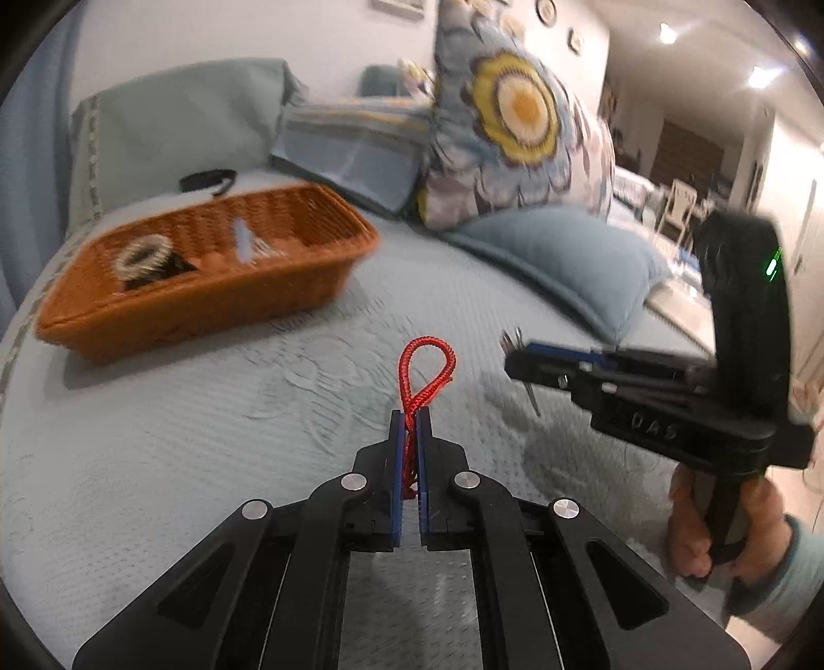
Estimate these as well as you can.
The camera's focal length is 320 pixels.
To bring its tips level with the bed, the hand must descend 0.039 metres.
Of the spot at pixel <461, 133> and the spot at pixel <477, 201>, the spot at pixel <477, 201> is lower.
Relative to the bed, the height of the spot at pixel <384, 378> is 0.000 metres.
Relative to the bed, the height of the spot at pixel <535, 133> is 0.176 metres.
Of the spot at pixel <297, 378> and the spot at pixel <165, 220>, the spot at pixel <165, 220> is higher.
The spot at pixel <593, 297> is 0.016 metres above the bed.
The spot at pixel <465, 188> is 0.073 metres above the bed.
